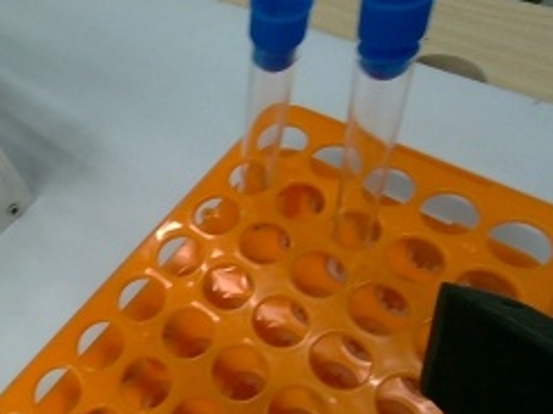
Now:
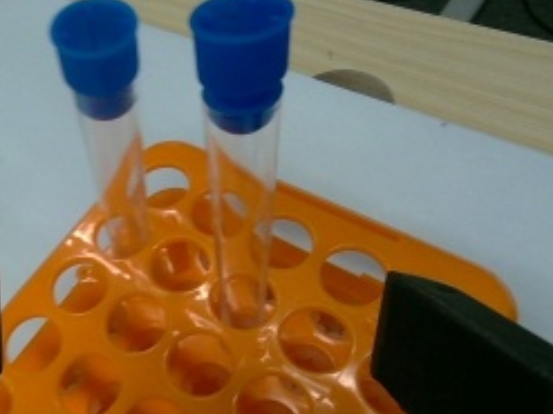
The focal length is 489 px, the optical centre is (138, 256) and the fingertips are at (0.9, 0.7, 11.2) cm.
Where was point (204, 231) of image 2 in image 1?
[323, 176]
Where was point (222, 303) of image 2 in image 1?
[333, 234]
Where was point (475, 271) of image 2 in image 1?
out of view
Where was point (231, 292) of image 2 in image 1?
[343, 223]
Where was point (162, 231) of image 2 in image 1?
[286, 175]
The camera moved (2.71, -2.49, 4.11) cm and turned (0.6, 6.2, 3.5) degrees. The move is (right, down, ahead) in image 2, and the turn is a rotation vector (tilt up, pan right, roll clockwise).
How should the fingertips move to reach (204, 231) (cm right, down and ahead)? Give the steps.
In image 1: (323, 176)
Lens distortion: small
With the camera's turn undone = (323, 176) rotated by (-0.6, -6.2, -3.5) degrees = (260, 175)
Parallax in x = 260 - 204 = 56 px
Pixels from centre = 260 - 138 = 122 px
Depth = (focal length × move right - pixels from centre × move ahead) / parallax = (489 × 2.71 - 122 × 4.11) / 56 = (1325.19 - 501.42) / 56 = 823.77 / 56 = 14.7 cm
Right of the camera = (x - centre x) × depth / focal length = (204 - 138) × 14.7 / 489 = 2.0 cm
Down from the camera = (y - centre y) × depth / focal length = (231 - 256) × 14.7 / 489 = -0.8 cm
From the fingertips = (right, down, depth) - fingertips = (2.0, -0.8, 14.7) - (0.9, 0.7, 11.2) = (1.1, -1.5, 3.5) cm
Is that point where the fingertips would close? no
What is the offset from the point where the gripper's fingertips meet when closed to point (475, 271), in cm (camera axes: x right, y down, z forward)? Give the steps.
In image 1: out of view, so can't triangulate
Estimated depth ≈ 13.2 cm
Right of the camera = (x - centre x) × depth / focal length = (475 - 138) × 13.2 / 489 = 9.1 cm
Down from the camera = (y - centre y) × depth / focal length = (271 - 256) × 13.2 / 489 = 0.4 cm
From the fingertips = (right, down, depth) - fingertips = (9.1, 0.4, 13.2) - (0.9, 0.7, 11.2) = (8.2, -0.3, 2.0) cm
Is that point where the fingertips would close? no
